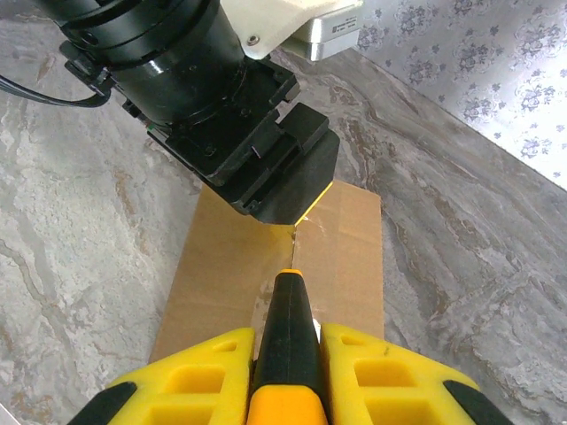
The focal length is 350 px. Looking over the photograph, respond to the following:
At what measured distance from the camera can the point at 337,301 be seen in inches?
8.19

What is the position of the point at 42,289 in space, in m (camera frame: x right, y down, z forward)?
(-0.233, 0.073, 0.330)

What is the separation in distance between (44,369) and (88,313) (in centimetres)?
5.4

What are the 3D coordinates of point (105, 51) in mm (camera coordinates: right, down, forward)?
(-62, -56, 119)

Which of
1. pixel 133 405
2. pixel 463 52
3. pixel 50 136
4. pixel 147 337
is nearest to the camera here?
pixel 133 405

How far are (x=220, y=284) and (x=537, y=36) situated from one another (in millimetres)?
571

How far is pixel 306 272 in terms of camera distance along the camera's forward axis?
0.21 meters

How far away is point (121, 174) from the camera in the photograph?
0.41 meters

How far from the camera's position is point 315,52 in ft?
0.59

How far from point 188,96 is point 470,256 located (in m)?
0.45

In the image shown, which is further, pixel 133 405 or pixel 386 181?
pixel 386 181

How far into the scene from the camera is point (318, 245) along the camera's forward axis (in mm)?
221

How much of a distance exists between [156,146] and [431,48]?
18.67 inches

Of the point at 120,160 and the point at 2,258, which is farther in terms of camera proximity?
the point at 120,160

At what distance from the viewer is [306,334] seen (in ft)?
0.26

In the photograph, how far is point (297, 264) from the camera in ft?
0.68

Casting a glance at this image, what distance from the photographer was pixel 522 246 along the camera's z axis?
1.643 ft

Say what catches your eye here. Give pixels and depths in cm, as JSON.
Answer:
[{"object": "black-and-yellow utility knife", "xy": [288, 319], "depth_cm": 8.6}]
